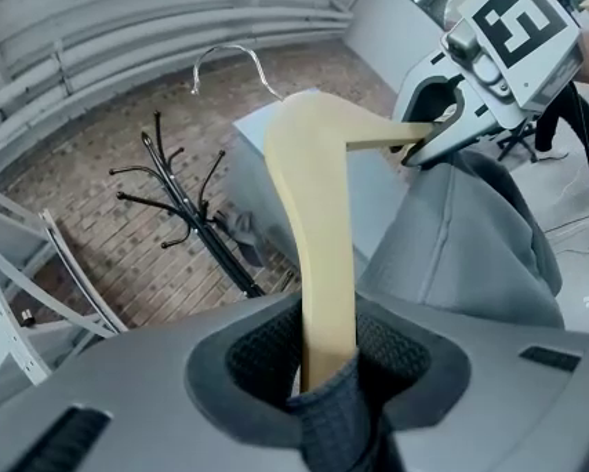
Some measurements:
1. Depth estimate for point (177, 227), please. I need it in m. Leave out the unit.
1.052
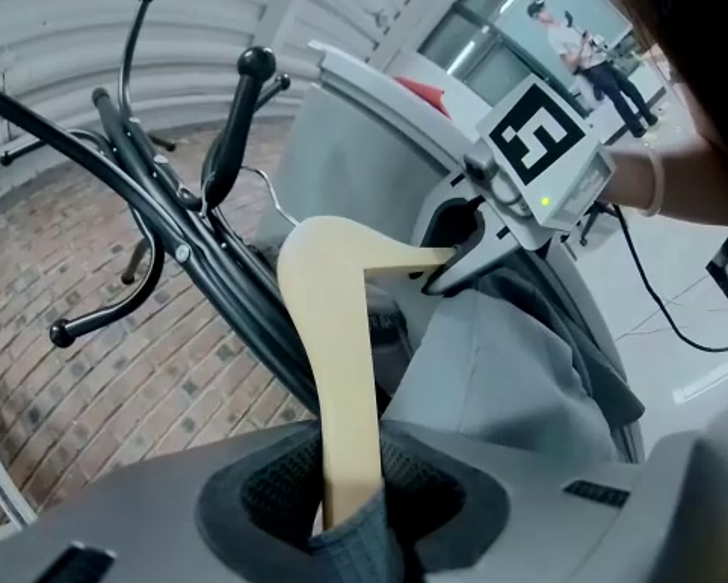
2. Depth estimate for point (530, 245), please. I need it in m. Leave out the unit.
0.158
